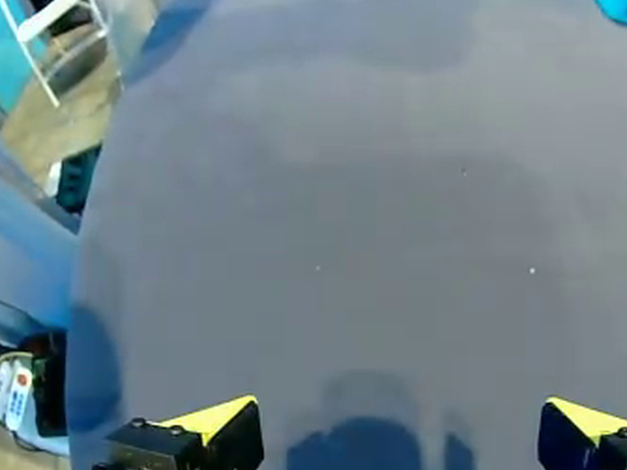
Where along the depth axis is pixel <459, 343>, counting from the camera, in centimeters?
I'd estimate 25.2 centimeters.

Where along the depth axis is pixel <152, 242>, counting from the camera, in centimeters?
I'd estimate 32.3 centimeters.

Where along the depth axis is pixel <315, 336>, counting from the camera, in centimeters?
I'd estimate 27.1 centimeters.

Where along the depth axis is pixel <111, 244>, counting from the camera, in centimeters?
I'd estimate 33.0 centimeters.

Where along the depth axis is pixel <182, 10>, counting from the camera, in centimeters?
I'd estimate 47.6 centimeters.

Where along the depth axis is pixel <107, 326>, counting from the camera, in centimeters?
I'd estimate 29.9 centimeters.

